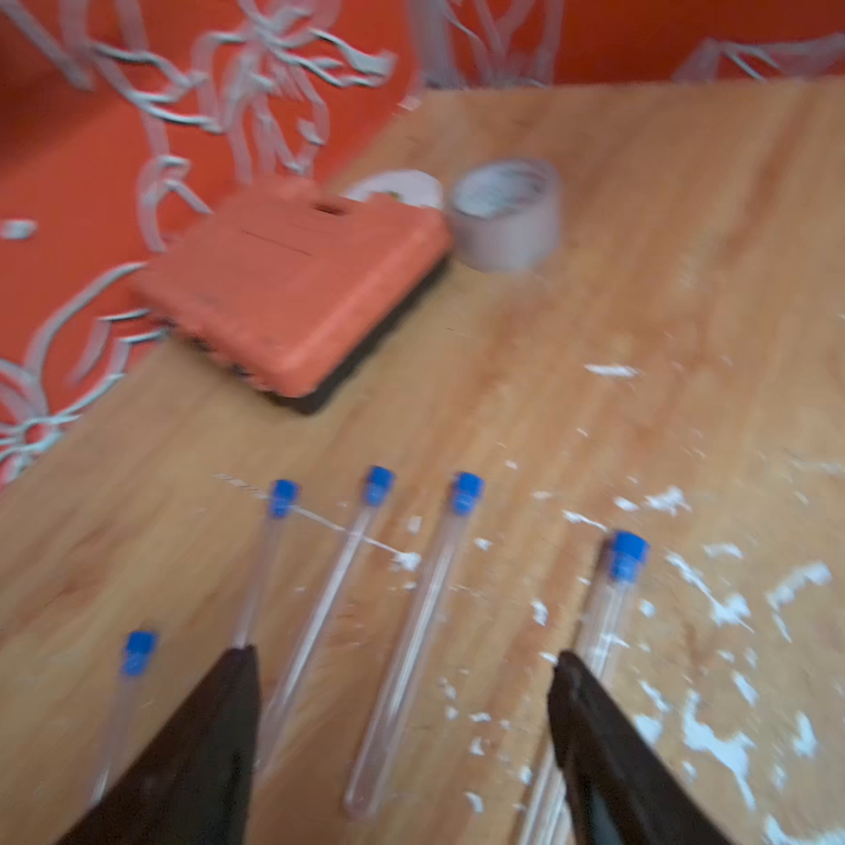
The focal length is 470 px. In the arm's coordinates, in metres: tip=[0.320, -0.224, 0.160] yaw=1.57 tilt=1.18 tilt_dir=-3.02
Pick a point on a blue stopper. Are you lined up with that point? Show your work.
Blue stopper: at (466, 482)
Where the gripper would land, going straight down: (508, 759)
Offset right in the image ≈ -0.006 m
Offset up in the image ≈ 0.128 m
Image right, in the arm's axes = (cos(yaw), sin(yaw)) = (cos(1.57), sin(1.57)) = (0.001, 1.000)
Image up, in the arm's axes = (-sin(yaw), cos(yaw)) = (-1.000, 0.001)
Move = offset right × image right + offset up × image up = -0.006 × (0.001, 1.000) + 0.128 × (-1.000, 0.001) = (-0.128, -0.006) m
Goal = tip + move = (0.320, -0.224) + (-0.128, -0.006) = (0.192, -0.230) m
Length of the move = √((-0.128)² + (-0.006)²) = 0.128 m
Lined up (within 0.02 m)? 0.128 ≥ 0.02, so no
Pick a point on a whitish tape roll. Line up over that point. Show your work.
Whitish tape roll: at (504, 209)
Where the gripper would land, going straight down: (508, 759)
Offset right in the image ≈ 0.050 m
Offset up in the image ≈ 0.345 m
Image right, in the arm's axes = (cos(yaw), sin(yaw)) = (cos(1.57), sin(1.57)) = (0.001, 1.000)
Image up, in the arm's axes = (-sin(yaw), cos(yaw)) = (-1.000, 0.001)
Move = offset right × image right + offset up × image up = 0.050 × (0.001, 1.000) + 0.345 × (-1.000, 0.001) = (-0.345, 0.050) m
Goal = tip + move = (0.320, -0.224) + (-0.345, 0.050) = (-0.025, -0.174) m
Length of the move = √((-0.345)² + 0.050²) = 0.349 m
Already lined up (within 0.02 m)? 0.349 ≥ 0.02, so no
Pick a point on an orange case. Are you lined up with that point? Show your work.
Orange case: at (288, 274)
Where the gripper would land, going straight down: (508, 759)
Offset right in the image ≈ -0.129 m
Offset up in the image ≈ 0.306 m
Image right, in the arm's axes = (cos(yaw), sin(yaw)) = (cos(1.57), sin(1.57)) = (0.001, 1.000)
Image up, in the arm's axes = (-sin(yaw), cos(yaw)) = (-1.000, 0.001)
Move = offset right × image right + offset up × image up = -0.129 × (0.001, 1.000) + 0.306 × (-1.000, 0.001) = (-0.306, -0.129) m
Goal = tip + move = (0.320, -0.224) + (-0.306, -0.129) = (0.014, -0.353) m
Length of the move = √((-0.306)² + (-0.129)²) = 0.332 m
Lined up (within 0.02 m)? 0.332 ≥ 0.02, so no
